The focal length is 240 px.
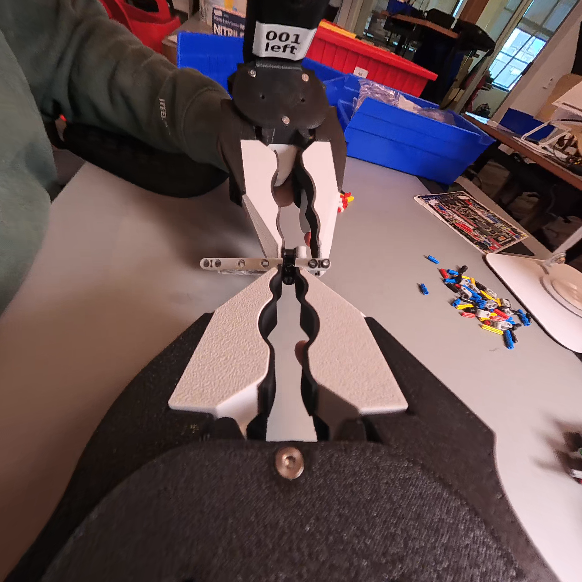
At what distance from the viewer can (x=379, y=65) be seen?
0.66 metres

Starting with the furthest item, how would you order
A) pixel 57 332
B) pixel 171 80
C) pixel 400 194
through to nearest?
1. pixel 400 194
2. pixel 171 80
3. pixel 57 332

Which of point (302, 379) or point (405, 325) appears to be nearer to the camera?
point (302, 379)

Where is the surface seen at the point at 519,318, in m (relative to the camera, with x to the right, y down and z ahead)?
(0.284, 0.035, 0.304)

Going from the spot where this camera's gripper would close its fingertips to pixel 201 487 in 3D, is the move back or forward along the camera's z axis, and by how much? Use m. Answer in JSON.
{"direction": "back", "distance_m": 0.107}

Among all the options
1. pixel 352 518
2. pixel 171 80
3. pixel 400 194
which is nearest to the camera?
pixel 352 518

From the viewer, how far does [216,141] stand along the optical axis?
23.3cm

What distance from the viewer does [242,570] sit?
0.123 ft

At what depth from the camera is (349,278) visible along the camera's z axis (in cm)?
27.0

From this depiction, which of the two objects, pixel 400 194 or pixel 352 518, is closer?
pixel 352 518

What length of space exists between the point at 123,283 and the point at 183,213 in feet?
0.35

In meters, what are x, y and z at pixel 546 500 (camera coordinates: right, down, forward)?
(0.182, 0.149, 0.174)

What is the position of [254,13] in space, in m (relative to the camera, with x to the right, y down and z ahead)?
(-0.022, -0.165, 0.145)

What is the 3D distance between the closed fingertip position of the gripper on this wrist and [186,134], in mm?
205

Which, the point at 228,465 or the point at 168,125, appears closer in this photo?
the point at 228,465

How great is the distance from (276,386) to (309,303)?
0.10 m

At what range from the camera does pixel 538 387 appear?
24.0 centimetres

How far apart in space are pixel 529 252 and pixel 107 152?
65.9 centimetres

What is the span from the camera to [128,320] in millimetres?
178

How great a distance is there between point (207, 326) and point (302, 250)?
0.311ft

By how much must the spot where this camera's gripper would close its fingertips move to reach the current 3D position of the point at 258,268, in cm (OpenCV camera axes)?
(-2.2, -0.1, 1.3)

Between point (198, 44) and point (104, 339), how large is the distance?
1.613ft

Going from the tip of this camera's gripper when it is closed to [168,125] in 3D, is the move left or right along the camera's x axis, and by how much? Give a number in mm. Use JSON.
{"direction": "left", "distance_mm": 128}

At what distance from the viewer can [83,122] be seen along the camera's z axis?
287 millimetres

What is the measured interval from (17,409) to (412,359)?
0.654ft

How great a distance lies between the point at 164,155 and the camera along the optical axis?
294 millimetres

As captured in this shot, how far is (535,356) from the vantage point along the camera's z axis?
0.27 meters
